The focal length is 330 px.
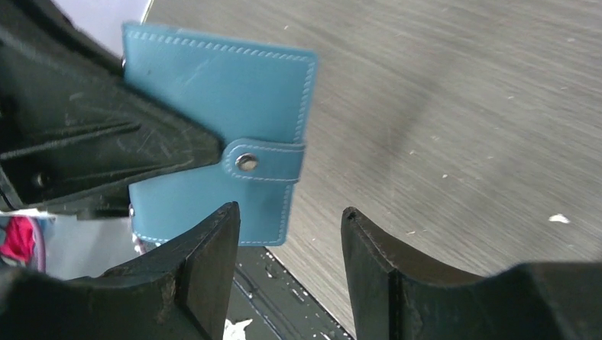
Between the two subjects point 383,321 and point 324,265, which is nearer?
point 383,321

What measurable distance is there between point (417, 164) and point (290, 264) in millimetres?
168

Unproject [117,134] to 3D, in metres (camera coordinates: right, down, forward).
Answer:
(-0.075, -0.014, 0.133)

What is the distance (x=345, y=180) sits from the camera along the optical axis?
327 millimetres

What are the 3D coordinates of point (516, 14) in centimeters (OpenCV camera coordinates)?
(17.0, -12.3, 26.2)

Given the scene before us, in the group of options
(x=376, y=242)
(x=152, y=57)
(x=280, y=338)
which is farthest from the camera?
(x=280, y=338)

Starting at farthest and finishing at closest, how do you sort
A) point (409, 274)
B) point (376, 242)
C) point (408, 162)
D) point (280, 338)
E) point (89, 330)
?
point (280, 338) → point (408, 162) → point (376, 242) → point (409, 274) → point (89, 330)

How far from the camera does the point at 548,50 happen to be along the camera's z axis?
0.250 meters

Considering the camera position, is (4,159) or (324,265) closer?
(4,159)

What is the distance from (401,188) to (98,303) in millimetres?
280

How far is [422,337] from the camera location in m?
0.060

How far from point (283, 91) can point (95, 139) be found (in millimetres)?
79

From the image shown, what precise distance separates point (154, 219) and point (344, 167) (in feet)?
0.679

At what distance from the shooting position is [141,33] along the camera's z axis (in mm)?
124

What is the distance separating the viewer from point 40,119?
0.124 metres

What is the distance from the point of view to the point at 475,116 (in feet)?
0.892

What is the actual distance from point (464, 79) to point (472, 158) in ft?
0.218

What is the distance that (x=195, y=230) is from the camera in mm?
110

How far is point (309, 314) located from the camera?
337mm

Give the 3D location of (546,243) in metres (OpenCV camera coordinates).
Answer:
(0.180, 0.054, 0.242)

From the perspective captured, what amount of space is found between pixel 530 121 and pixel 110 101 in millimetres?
279

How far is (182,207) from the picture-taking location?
15.7 centimetres

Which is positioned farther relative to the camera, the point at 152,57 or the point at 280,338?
the point at 280,338
